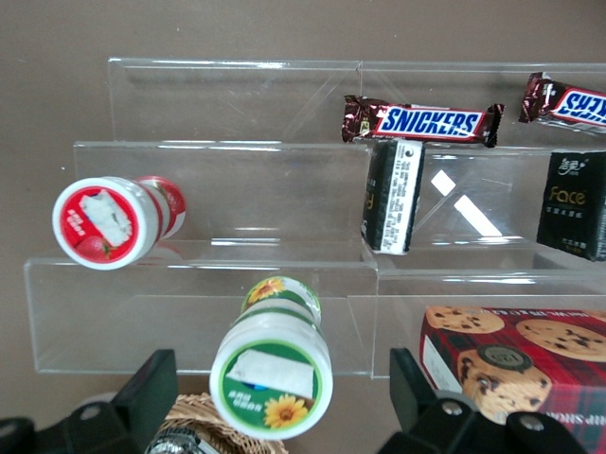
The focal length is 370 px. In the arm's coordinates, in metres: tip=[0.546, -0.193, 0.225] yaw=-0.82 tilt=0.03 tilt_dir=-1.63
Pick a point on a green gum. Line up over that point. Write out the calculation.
Green gum: at (274, 371)
Going straight down, the gripper lands at: (284, 350)
Error right in the picture ≈ -0.005 m
Error up in the picture ≈ -0.009 m
Picture right, in the arm's axes = (cos(yaw), sin(yaw)) = (cos(-0.82), sin(-0.82)) = (0.682, -0.731)
Picture up, in the arm's axes = (-sin(yaw), cos(yaw)) = (0.731, 0.682)
Move = error right × picture right + error up × picture up = -0.005 × (0.682, -0.731) + (-0.009) × (0.731, 0.682) = (-0.010, -0.002) m
Target = tip + move = (0.546, -0.193) + (-0.010, -0.002) = (0.536, -0.195) m
Distance to move = √((-0.010)² + (-0.002)²) = 0.010 m
Lined up already (within 0.02 m)? 0.010 < 0.02, so yes
